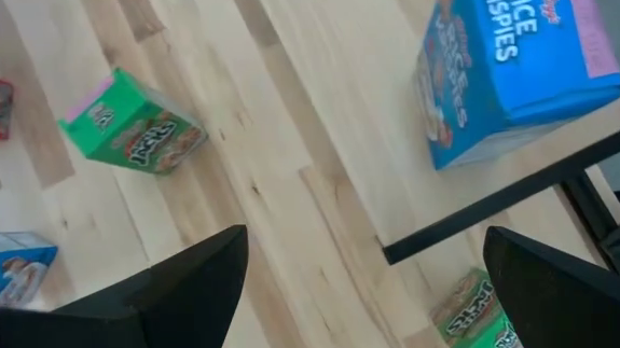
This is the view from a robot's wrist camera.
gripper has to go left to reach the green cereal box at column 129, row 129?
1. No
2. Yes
2. Yes
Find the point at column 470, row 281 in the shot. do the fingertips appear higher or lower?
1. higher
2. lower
1. higher
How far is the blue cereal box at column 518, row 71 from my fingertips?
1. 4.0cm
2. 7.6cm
2. 7.6cm
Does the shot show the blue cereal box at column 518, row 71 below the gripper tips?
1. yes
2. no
2. no
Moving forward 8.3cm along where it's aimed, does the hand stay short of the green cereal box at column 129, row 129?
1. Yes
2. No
1. Yes
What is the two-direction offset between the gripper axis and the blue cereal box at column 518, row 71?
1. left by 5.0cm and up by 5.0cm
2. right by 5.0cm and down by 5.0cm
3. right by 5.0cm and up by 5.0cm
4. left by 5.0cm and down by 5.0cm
3. right by 5.0cm and up by 5.0cm
